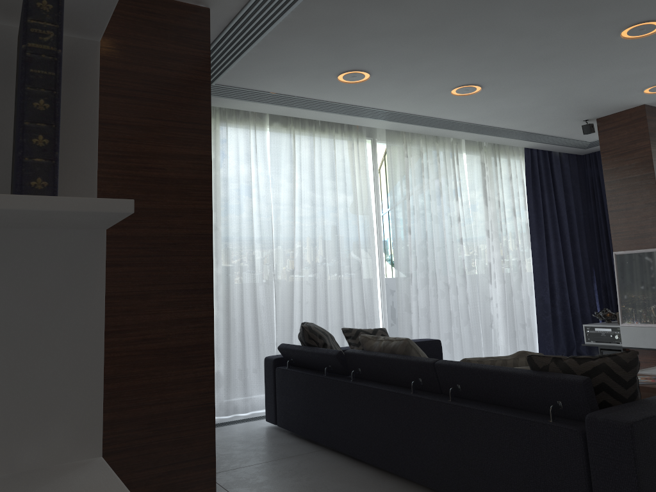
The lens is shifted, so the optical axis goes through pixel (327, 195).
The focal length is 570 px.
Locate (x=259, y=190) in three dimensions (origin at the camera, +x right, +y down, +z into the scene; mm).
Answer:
(-607, -44, 5037)

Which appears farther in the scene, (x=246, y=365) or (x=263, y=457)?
(x=246, y=365)

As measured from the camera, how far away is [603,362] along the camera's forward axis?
2.19 meters

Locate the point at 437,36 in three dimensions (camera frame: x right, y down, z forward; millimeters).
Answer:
(710, -1026, 3658)

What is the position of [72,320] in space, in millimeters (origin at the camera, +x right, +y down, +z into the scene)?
(-385, 189, 854)

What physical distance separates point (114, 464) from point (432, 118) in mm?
4005

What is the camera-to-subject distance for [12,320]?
0.81 meters

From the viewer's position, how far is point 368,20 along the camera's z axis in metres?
3.39

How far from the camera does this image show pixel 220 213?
4.79 m

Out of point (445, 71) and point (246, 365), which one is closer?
point (445, 71)

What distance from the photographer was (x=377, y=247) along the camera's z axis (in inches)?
224

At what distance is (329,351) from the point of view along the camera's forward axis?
3.55m

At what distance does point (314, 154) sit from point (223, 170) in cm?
94

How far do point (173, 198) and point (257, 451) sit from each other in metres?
1.75

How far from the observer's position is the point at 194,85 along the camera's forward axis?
3031mm

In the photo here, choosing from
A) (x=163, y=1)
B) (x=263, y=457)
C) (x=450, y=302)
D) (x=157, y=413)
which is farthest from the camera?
(x=450, y=302)

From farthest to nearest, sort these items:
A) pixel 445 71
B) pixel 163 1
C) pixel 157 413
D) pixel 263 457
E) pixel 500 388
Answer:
pixel 445 71
pixel 263 457
pixel 163 1
pixel 157 413
pixel 500 388

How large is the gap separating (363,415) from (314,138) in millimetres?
2861

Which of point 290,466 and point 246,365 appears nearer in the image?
point 290,466

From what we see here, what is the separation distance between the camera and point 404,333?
18.2ft

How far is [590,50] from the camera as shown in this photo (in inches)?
157

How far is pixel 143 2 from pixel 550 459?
2814 mm

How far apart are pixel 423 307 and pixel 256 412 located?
1.97 metres
